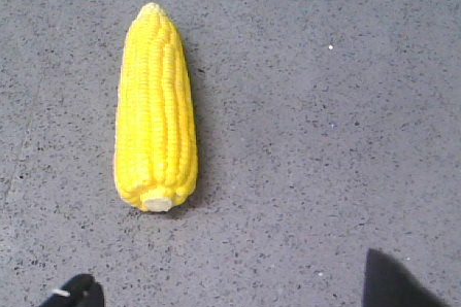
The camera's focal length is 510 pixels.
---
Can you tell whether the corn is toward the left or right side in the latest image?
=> left
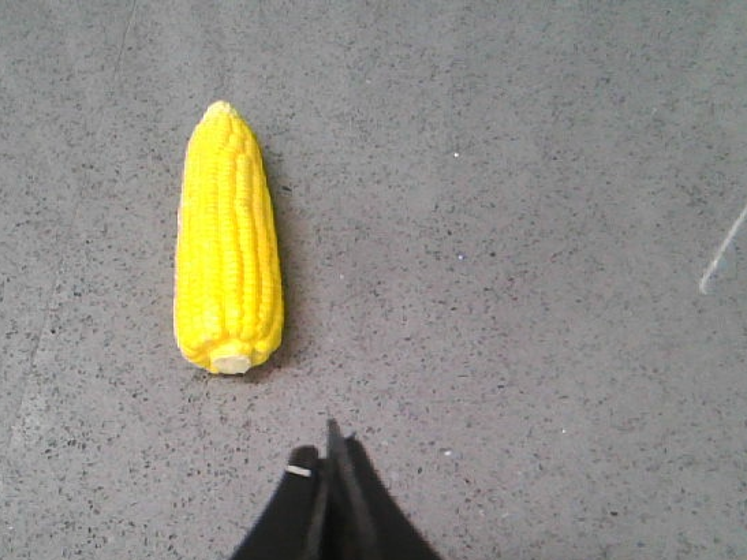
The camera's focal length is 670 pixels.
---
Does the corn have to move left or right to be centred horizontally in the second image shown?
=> right
